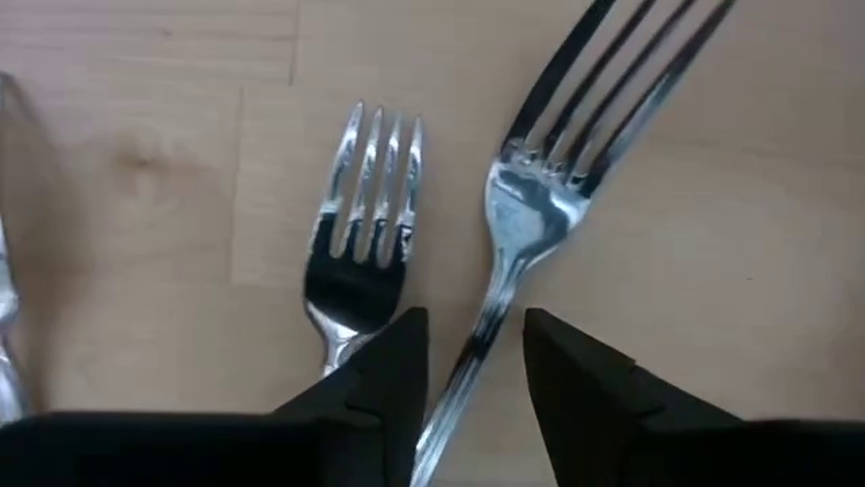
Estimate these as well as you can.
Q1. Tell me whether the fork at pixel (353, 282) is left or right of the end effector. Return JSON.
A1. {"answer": "left"}

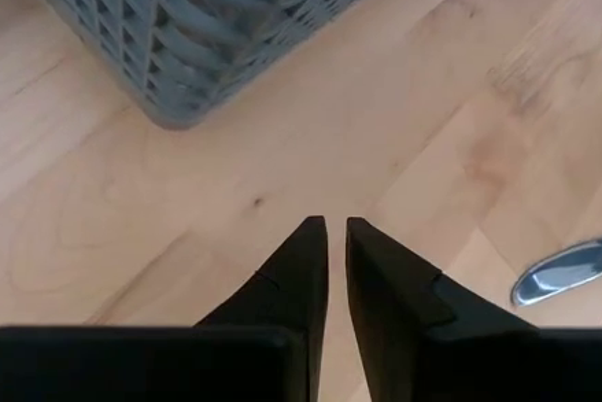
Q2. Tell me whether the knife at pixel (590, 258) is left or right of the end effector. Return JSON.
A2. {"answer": "right"}

